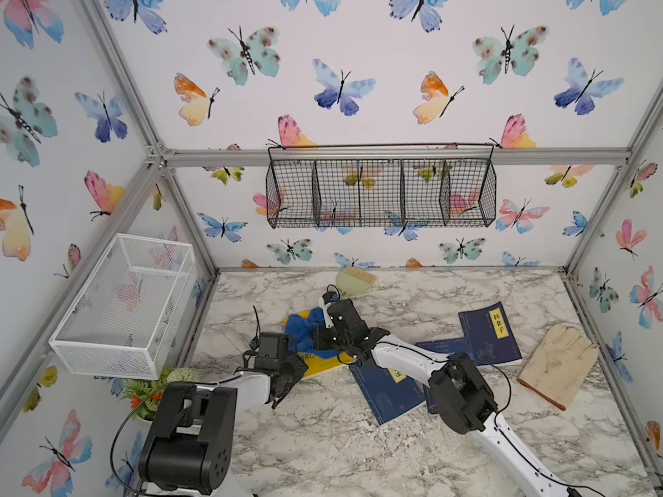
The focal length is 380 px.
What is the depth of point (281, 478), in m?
0.83
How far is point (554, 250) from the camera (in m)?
1.22
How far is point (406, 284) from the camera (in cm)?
120.2
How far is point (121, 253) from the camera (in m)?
0.78
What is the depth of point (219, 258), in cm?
123.7
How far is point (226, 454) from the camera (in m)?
0.50
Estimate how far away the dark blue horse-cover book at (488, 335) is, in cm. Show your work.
Opposite edges: (467, 342), (510, 328)
Real size ~ 12.6 cm
Apparent size = sqrt((510 - 467)**2 + (342 - 328)**2) = 45 px
Depth = focal length * real size / apparent size = 380 * 12.6 / 45 = 106.4 cm
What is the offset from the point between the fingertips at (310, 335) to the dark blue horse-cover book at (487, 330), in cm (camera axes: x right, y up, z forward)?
49.7, 1.1, 2.3
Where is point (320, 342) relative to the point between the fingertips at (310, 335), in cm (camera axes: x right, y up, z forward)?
4.1, -1.1, -9.7
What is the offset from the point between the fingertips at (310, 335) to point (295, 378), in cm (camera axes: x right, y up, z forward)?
-0.7, -8.7, -16.3
